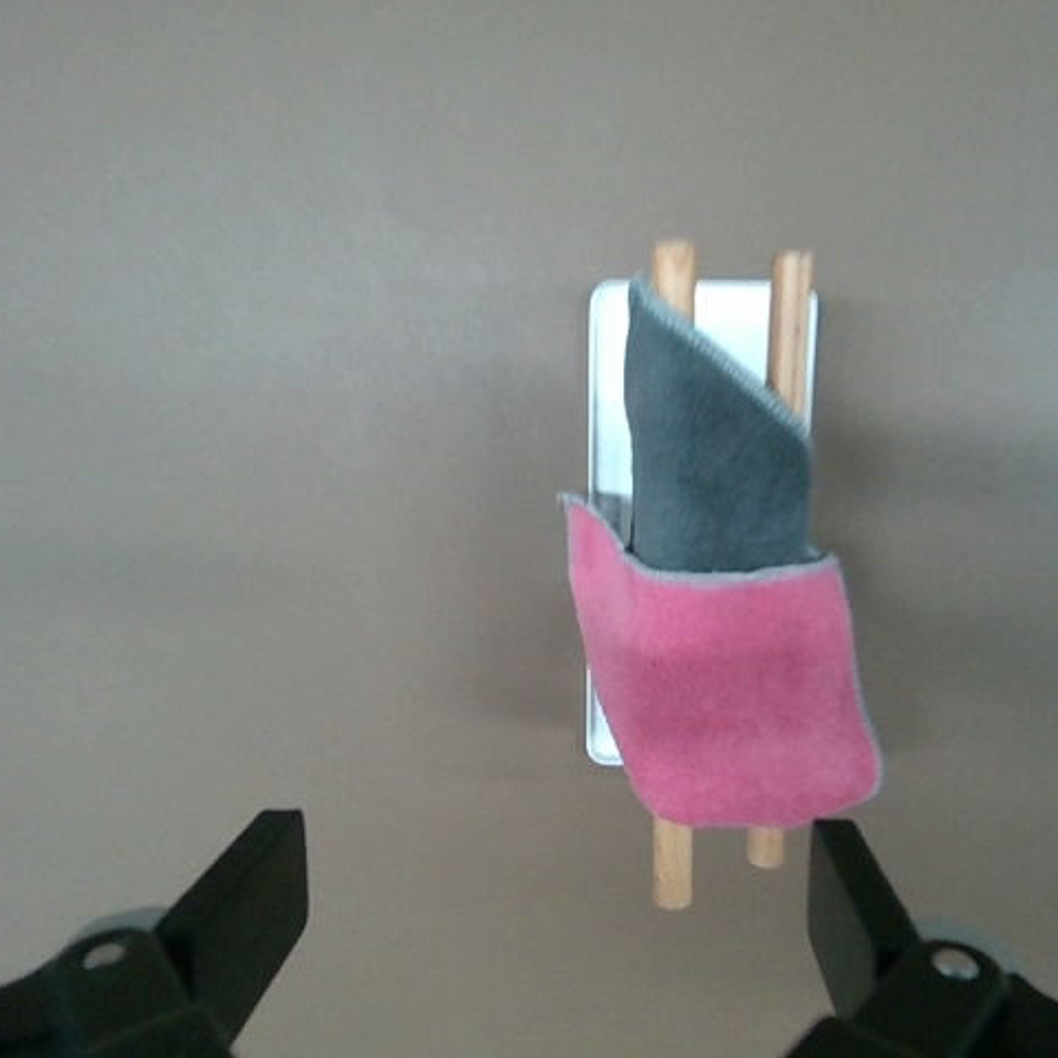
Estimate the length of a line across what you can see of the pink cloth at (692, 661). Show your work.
Actual size: about 10.7 cm
Endpoints: (593, 682), (852, 628)
Size in the image = sqrt((852 - 593)^2 + (682 - 628)^2) = 265 px
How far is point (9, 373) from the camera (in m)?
0.427
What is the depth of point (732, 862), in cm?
46.2
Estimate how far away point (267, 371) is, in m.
0.423
